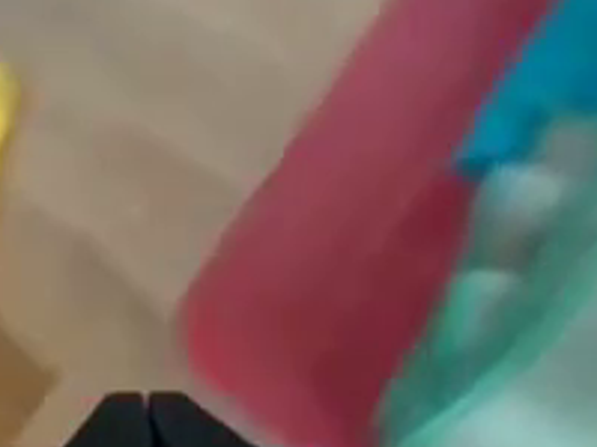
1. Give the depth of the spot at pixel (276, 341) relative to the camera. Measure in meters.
I'd estimate 0.314 m.
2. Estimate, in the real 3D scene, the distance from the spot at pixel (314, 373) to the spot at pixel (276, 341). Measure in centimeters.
Looks like 1.7 cm.
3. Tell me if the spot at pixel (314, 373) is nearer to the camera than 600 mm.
Yep.
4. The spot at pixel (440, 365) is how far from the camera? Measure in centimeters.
Its depth is about 25.6 cm.
